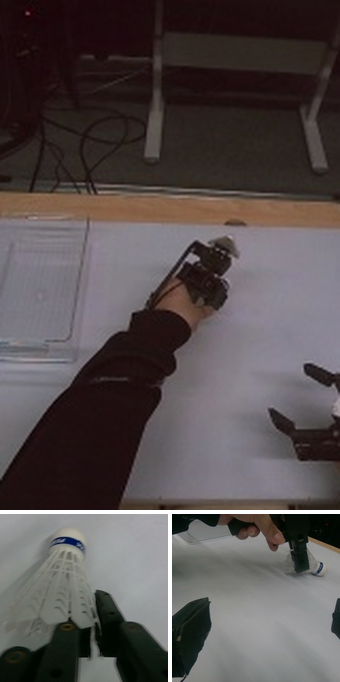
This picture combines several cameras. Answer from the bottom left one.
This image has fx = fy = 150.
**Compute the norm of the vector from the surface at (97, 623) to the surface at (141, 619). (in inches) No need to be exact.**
Approx. 2 in

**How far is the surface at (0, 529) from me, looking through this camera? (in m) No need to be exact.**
Approx. 0.11 m

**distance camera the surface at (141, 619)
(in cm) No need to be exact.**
Approx. 13 cm

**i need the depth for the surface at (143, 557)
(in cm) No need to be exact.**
Approx. 13 cm

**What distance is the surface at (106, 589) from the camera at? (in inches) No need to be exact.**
Approx. 5 in

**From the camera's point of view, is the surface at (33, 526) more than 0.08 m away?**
Yes

